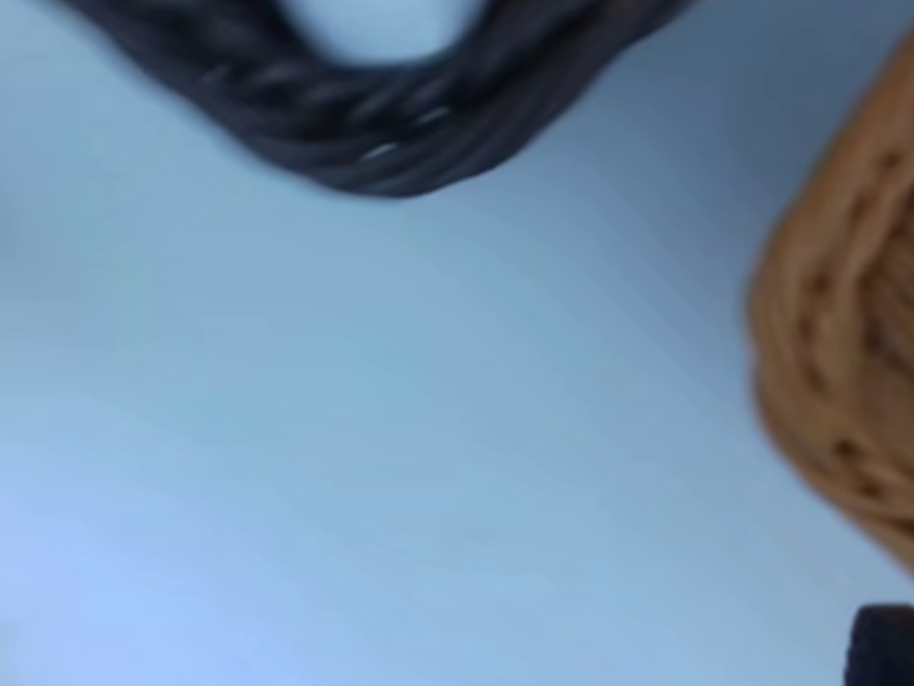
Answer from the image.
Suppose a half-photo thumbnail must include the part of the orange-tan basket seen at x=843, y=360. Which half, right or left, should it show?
right
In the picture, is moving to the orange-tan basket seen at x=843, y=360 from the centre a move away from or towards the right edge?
towards
